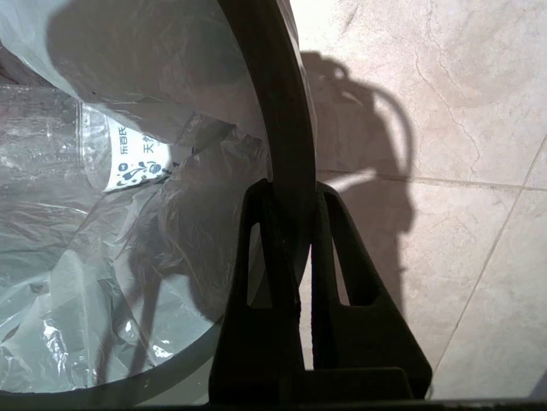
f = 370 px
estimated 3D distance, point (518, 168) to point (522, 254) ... 13cm
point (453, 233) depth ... 46cm
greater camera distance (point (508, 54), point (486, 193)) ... point (486, 193)
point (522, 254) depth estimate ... 47cm
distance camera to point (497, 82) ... 37cm
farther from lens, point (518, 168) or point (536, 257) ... point (536, 257)
